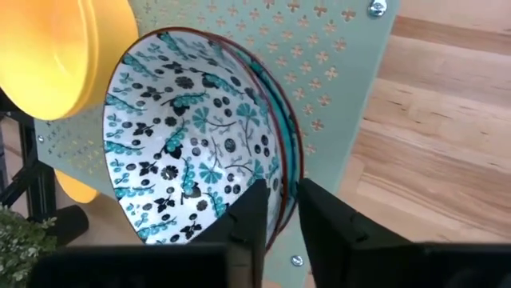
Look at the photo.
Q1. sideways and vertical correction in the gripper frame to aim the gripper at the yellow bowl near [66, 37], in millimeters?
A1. Left 172 millimeters, up 65 millimeters.

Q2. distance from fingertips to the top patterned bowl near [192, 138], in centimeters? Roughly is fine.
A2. 9 centimeters.

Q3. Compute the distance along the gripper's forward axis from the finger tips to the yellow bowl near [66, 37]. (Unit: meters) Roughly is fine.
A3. 0.13 meters.

